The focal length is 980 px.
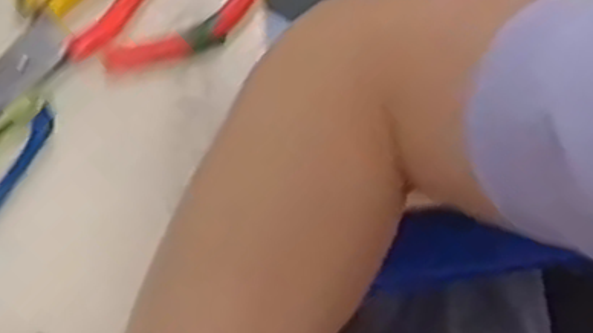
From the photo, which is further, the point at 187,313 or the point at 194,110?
the point at 194,110

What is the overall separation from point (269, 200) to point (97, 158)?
0.084 meters

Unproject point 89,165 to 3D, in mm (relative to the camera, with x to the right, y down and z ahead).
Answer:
(-84, 0, 396)

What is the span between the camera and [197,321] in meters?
0.349

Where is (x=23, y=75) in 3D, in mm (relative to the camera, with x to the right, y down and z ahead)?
(-114, -38, 405)

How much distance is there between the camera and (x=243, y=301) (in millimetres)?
354

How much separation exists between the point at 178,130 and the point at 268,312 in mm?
93

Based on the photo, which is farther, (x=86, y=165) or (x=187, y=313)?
(x=86, y=165)

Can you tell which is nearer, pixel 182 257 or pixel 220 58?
pixel 182 257

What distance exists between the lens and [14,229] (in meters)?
0.385

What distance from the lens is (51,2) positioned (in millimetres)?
419

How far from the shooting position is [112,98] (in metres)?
0.405

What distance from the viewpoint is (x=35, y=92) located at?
402mm

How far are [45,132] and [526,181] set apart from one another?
196 mm

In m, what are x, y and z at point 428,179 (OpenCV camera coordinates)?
(0.047, 0.005, 0.351)

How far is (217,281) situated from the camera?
35.3cm

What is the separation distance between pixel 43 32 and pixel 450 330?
0.524 meters

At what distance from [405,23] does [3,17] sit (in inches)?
7.53

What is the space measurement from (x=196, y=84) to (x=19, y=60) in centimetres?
7.5

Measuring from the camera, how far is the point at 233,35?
42.8 cm

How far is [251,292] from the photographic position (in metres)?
0.355
